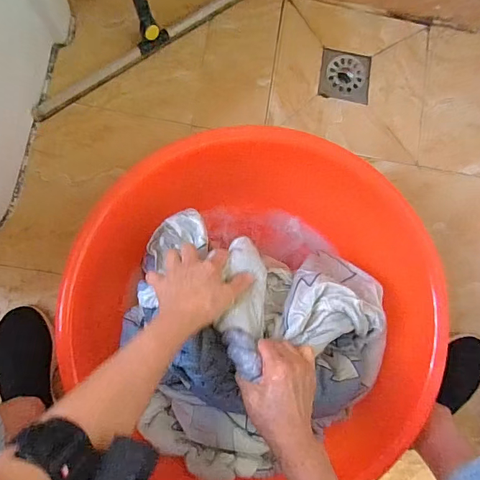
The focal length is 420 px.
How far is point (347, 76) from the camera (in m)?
0.806
